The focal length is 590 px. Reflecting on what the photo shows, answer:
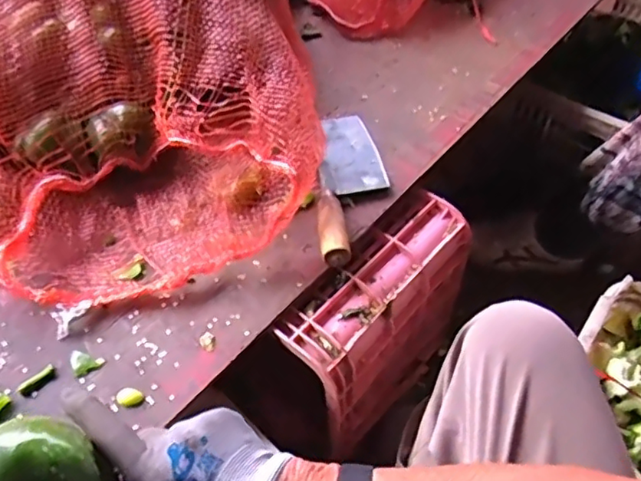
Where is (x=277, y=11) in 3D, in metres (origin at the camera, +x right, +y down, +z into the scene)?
(-0.058, -0.306, 0.784)

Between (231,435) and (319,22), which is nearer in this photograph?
(231,435)

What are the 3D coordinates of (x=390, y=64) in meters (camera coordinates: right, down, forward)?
(0.105, -0.262, 0.873)

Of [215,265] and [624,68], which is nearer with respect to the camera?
[215,265]

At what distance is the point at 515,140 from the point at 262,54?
524mm

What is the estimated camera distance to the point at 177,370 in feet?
1.871

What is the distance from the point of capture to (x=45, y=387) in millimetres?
569

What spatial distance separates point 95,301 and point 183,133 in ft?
0.662

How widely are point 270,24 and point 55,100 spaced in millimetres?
269

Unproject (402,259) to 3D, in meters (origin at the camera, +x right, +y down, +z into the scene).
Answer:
(0.095, 0.022, 0.669)

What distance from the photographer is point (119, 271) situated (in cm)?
64.5

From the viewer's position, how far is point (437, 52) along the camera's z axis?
2.926 ft

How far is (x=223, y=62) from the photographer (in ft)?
2.163

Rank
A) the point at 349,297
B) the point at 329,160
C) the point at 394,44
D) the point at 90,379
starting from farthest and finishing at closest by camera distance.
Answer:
1. the point at 394,44
2. the point at 329,160
3. the point at 349,297
4. the point at 90,379

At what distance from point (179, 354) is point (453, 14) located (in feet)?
2.280

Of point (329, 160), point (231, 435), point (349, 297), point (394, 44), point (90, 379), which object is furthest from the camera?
point (394, 44)

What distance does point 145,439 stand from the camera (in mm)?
388

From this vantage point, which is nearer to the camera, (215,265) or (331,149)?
(215,265)

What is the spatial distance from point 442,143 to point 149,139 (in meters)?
0.364

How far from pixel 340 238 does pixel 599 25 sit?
3.132 ft

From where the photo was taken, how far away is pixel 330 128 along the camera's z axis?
0.768 meters

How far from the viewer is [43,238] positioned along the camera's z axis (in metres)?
0.657

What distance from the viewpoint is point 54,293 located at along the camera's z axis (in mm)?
597
